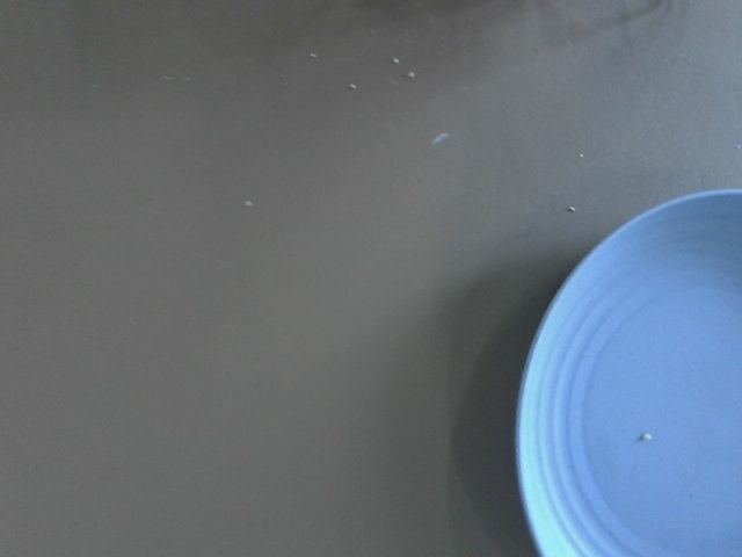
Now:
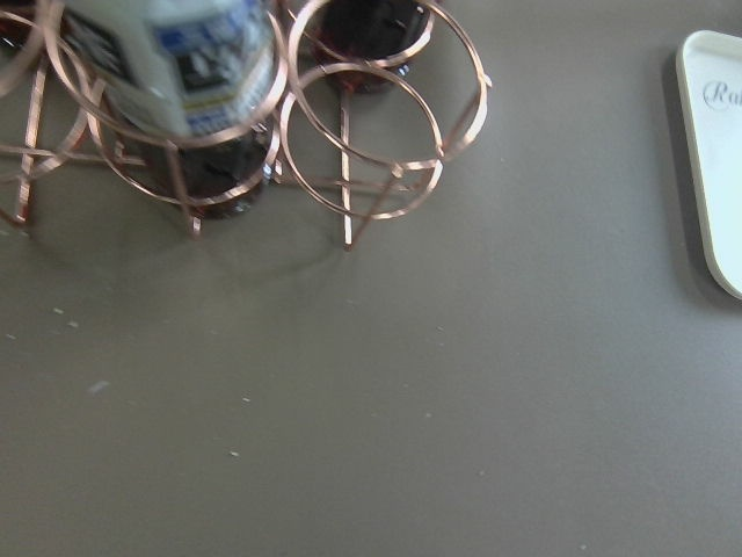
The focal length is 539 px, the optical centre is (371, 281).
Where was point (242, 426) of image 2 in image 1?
[581, 183]
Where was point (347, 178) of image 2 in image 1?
out of view
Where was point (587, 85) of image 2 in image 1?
out of view
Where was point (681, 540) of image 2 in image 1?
out of view
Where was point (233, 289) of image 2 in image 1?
[562, 40]
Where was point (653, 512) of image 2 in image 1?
out of view
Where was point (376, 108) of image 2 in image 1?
out of view
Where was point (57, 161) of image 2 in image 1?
out of view
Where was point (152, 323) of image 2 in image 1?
[487, 75]
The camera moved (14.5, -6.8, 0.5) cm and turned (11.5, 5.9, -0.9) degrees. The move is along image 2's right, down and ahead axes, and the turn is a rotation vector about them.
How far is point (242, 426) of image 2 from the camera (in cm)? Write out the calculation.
Same point in image 1: (581, 183)
Lens distortion: small
With the camera's turn undone = (581, 183) rotated by (-11.5, -5.9, 0.9) degrees = (517, 296)
Disparity in x = 517 - 242 = 275 px
Pixels from centre = 517 - 371 = 146 px
Depth = (focal length * move right - pixels from centre * move ahead) / disparity = (539 * 14.5 - 146 * 0.5) / 275 = (7815.5 - 73) / 275 = 7742.5 / 275 = 28.2 cm
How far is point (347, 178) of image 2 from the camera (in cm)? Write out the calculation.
Same point in image 1: out of view, so can't triangulate
Depth by eye: about 32.9 cm
